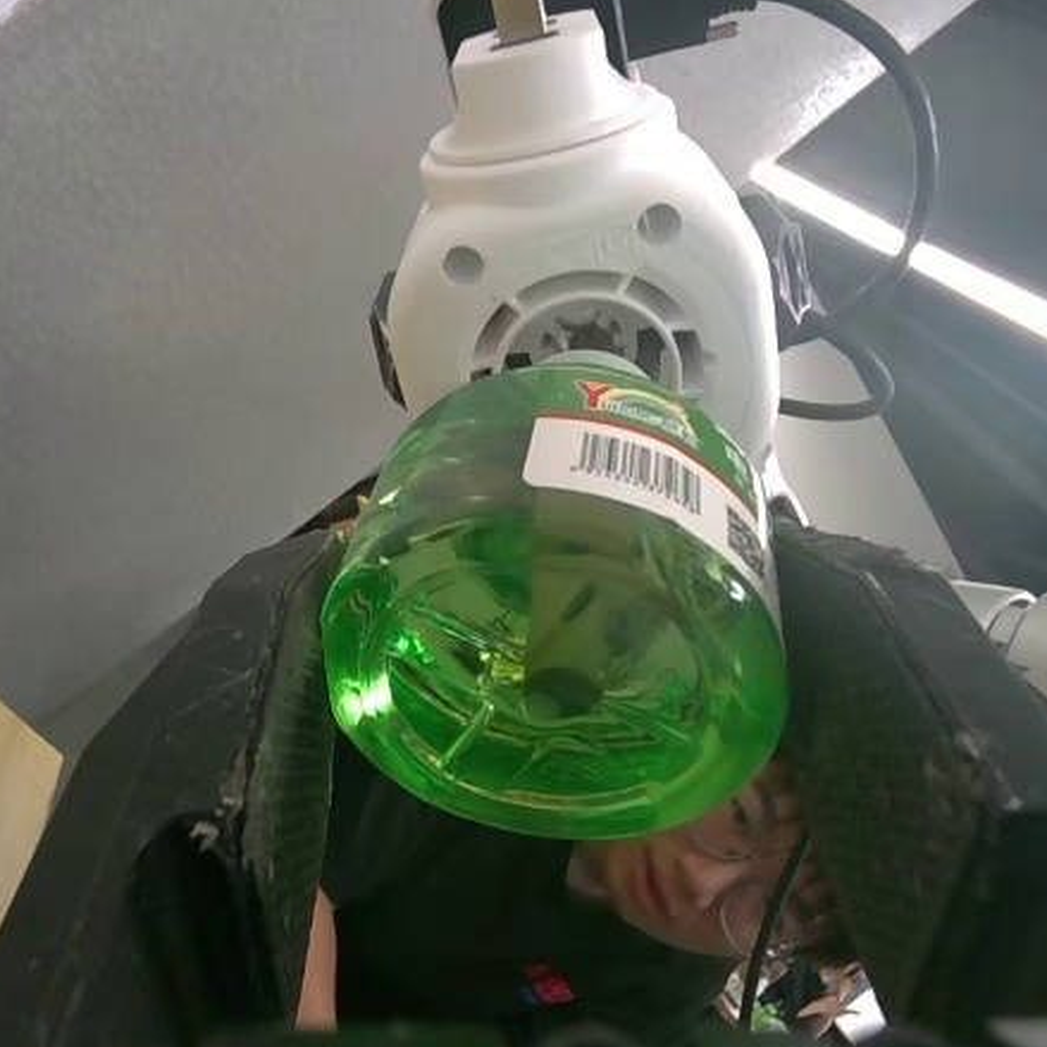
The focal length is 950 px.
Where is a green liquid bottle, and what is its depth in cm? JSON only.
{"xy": [552, 637], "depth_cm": 8.5}
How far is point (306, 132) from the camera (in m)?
0.64
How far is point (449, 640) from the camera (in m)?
0.09
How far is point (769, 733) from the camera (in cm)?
8.6
